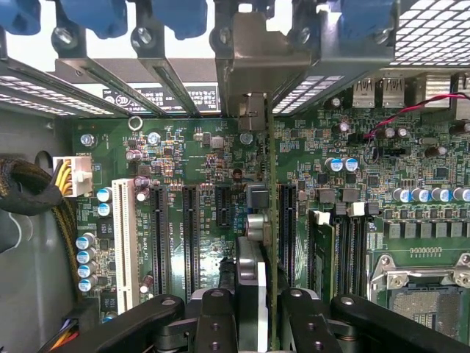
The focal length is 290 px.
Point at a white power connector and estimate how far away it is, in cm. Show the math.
Pixel: (81, 163)
Edges: (72, 157), (73, 196)
Size in pixels = √((73 − 72)² + (196 − 157)²) = 39 px
True size ≈ 2.2 cm
Depth = focal length × true size / size in pixels = 290 × 2.2 / 39 = 16.4 cm
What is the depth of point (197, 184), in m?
0.186
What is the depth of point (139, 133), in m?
0.182
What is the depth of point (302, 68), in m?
0.083
